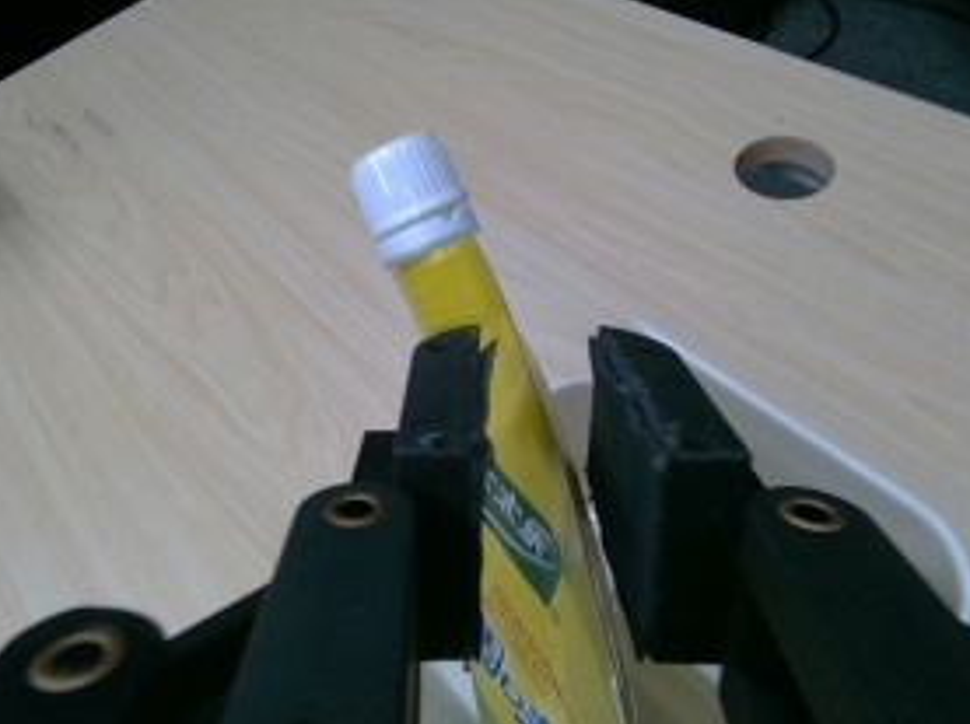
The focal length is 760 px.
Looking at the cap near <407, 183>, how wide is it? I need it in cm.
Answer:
1.7 cm
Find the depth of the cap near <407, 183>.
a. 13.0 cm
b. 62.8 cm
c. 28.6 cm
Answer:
a
